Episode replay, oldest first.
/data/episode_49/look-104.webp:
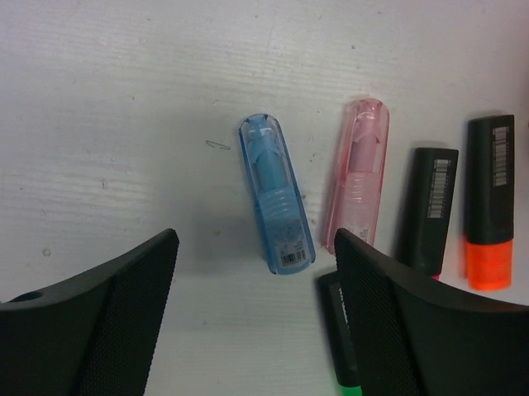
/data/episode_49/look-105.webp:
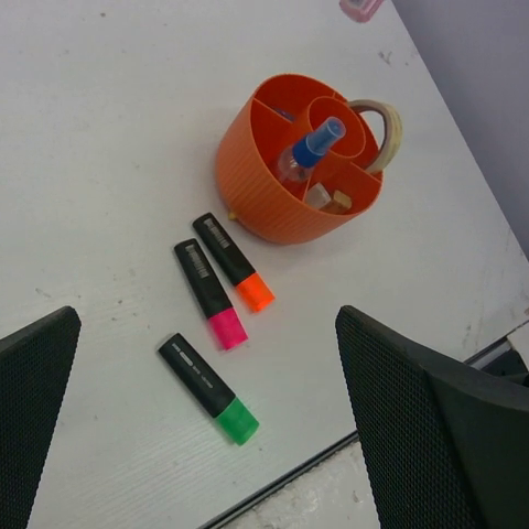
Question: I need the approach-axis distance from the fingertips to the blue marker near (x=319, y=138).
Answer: roughly 0.199 meters

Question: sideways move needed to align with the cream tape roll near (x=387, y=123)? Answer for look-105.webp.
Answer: 0.156 meters to the right

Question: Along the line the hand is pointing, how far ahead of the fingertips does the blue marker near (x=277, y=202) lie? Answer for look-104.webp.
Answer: roughly 0.027 meters

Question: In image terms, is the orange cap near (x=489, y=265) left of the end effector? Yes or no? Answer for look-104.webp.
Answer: no

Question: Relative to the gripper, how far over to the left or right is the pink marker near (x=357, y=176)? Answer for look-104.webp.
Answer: 0.054 meters to the right

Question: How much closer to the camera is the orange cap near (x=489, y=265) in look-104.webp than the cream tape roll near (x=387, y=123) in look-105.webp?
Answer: 0.196 meters

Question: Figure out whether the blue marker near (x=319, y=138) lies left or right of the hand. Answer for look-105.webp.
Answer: right

